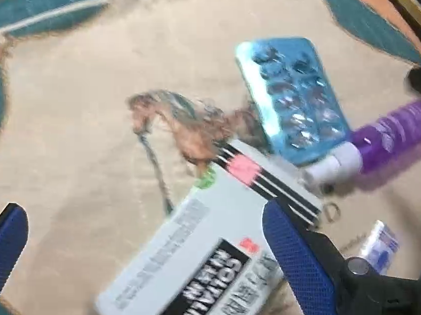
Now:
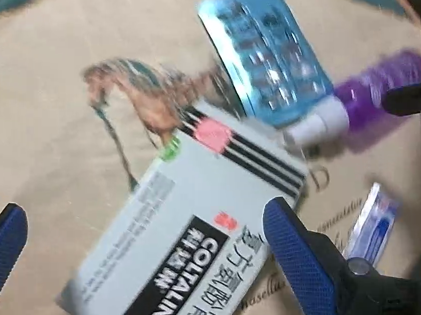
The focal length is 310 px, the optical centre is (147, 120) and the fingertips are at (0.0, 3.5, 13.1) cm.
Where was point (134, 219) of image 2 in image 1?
[170, 238]
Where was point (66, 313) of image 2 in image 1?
out of view
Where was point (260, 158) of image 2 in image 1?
[282, 192]
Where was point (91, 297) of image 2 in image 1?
[126, 303]
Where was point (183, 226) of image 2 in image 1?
[212, 246]
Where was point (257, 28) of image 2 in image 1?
[288, 73]
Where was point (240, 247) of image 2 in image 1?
[260, 268]
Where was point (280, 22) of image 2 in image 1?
[309, 68]
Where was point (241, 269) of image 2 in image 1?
[259, 287]
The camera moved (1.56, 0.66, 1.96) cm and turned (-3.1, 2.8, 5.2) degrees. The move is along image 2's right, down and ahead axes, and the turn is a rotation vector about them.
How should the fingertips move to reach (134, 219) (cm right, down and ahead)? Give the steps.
In image 1: (170, 238)
Lens distortion: too large to triangulate
Depth by eye ≈ 13.6 cm
Right of the camera ≈ -0.6 cm
Down from the camera ≈ 4.5 cm
Offset = (right, down, depth) − fingertips = (-0.6, 4.5, 13.6) − (0.0, 3.5, 13.1) = (-0.6, 1.0, 0.5) cm
If I closed now, would that point be between the fingertips? maybe
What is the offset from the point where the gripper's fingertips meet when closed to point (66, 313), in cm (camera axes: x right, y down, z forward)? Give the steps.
In image 1: out of view, so can't triangulate
Depth by eye ≈ 13.3 cm
Right of the camera ≈ -4.1 cm
Down from the camera ≈ 10.0 cm
Offset = (right, down, depth) − fingertips = (-4.1, 10.0, 13.3) − (0.0, 3.5, 13.1) = (-4.1, 6.5, 0.2) cm
If I closed now, would that point be between the fingertips? no
